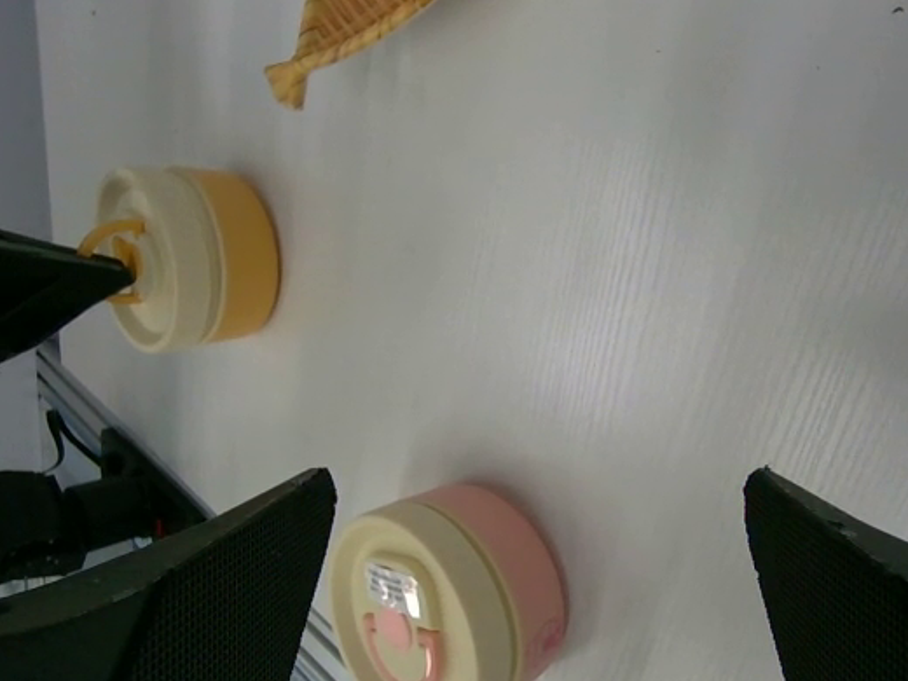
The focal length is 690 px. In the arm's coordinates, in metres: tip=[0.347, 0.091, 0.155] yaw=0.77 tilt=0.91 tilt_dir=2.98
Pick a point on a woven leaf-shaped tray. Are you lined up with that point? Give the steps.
Woven leaf-shaped tray: at (360, 0)
Going straight down, the gripper lands at: (766, 384)
Offset right in the picture: about -0.197 m
Offset up in the picture: about 0.166 m
Picture right, in the arm's axes = (cos(yaw), sin(yaw)) = (cos(0.77), sin(0.77)) = (0.718, 0.696)
Picture up, in the arm's axes = (-sin(yaw), cos(yaw)) = (-0.696, 0.718)
Move = offset right * picture right + offset up * picture up = -0.197 * (0.718, 0.696) + 0.166 * (-0.696, 0.718) = (-0.257, -0.018) m
New position = tip + move = (0.347, 0.091) + (-0.257, -0.018) = (0.090, 0.073) m
Distance to move = sqrt((-0.257)^2 + (-0.018)^2) = 0.258 m
Lined up (within 0.02 m)? 0.258 >= 0.02, so no
